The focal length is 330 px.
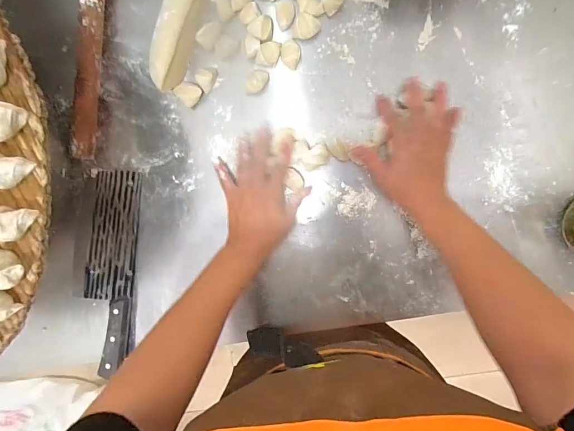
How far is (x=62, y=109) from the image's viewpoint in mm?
498

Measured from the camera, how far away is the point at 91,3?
1.451 feet

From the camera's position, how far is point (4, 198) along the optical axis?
1.121ft

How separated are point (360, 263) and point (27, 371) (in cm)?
158.5

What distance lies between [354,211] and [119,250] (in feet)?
1.153

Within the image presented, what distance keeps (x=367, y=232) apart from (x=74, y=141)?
1.413ft

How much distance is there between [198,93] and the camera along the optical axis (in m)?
0.462

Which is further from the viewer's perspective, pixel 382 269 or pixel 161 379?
pixel 382 269

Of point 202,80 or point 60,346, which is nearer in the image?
point 202,80

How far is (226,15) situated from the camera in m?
0.434

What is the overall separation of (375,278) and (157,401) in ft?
0.978

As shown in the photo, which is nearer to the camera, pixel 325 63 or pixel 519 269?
pixel 519 269

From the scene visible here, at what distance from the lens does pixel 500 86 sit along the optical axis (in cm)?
40.7

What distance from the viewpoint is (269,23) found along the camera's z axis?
0.426 metres

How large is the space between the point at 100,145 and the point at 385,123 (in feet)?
1.342

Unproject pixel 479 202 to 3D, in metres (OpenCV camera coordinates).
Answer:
(0.263, -0.018, 0.429)

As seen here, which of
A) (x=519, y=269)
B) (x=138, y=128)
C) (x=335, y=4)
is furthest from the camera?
(x=138, y=128)

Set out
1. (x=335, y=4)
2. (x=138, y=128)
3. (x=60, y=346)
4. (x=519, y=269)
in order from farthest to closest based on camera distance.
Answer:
(x=60, y=346) > (x=138, y=128) > (x=335, y=4) > (x=519, y=269)

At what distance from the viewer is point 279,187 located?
1.432ft

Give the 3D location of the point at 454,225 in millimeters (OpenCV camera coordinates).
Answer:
(190, 11, 360)

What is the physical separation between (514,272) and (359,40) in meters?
0.341

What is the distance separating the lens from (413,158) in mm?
396

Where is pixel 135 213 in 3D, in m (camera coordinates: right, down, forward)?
(-0.223, -0.004, 0.504)
